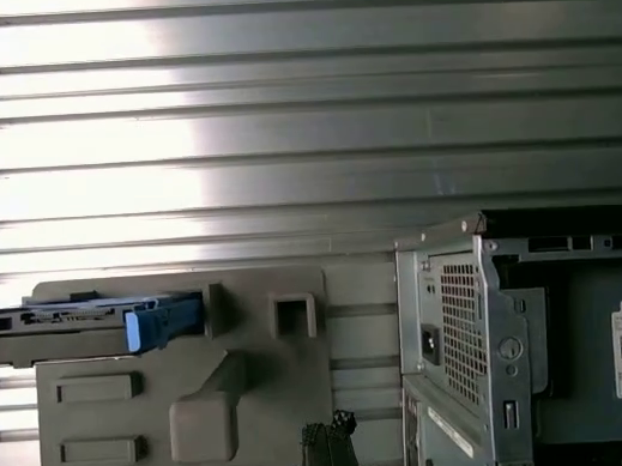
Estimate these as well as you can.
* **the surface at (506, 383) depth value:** 189 millimetres.
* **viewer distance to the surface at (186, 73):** 366 millimetres.
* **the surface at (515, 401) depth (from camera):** 189 millimetres.
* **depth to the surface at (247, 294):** 350 millimetres.
